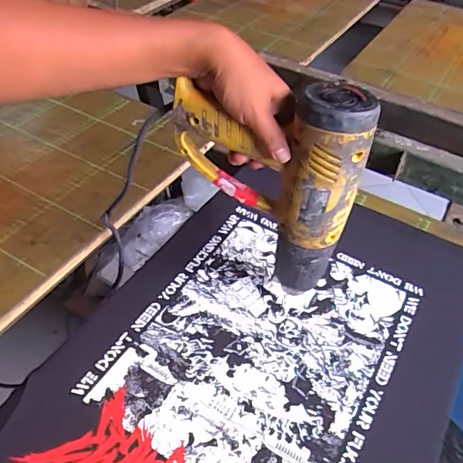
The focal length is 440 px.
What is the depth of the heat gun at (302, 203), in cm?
45.5
